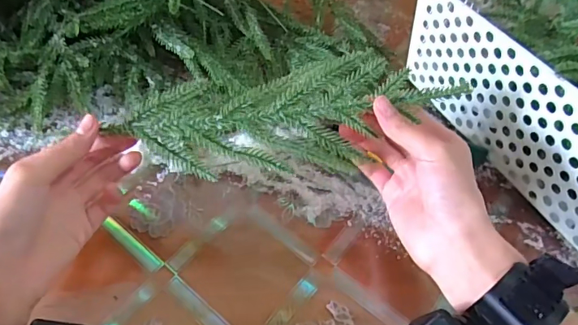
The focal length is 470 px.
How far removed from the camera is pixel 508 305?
251 mm

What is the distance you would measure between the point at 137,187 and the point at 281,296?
143 millimetres

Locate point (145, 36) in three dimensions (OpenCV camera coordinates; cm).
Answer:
(-13.3, -11.7, 43.6)

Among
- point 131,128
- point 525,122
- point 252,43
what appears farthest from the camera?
point 252,43

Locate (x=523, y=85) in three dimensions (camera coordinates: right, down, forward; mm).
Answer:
(169, -55, 338)

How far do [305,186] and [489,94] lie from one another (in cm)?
16.4

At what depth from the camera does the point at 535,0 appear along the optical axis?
0.474 metres

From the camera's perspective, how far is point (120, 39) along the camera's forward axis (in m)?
0.423

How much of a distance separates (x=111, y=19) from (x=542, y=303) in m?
0.393

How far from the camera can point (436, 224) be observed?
0.919 feet

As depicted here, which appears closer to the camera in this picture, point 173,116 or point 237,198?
point 173,116

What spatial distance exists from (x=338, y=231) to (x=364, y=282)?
0.165ft

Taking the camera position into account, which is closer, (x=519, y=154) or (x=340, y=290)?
(x=340, y=290)

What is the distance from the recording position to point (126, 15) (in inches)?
16.38

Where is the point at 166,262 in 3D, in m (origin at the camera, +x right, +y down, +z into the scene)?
(-0.087, 0.071, 0.332)

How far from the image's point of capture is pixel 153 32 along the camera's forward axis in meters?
0.435

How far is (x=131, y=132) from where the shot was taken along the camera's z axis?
304 millimetres

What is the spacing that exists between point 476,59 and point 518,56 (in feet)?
0.139

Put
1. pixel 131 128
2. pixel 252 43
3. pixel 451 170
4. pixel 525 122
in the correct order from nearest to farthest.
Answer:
1. pixel 451 170
2. pixel 131 128
3. pixel 525 122
4. pixel 252 43

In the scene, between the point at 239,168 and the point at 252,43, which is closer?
the point at 239,168

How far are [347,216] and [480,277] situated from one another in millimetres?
118

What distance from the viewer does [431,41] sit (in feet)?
1.367

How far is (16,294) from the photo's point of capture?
0.258m
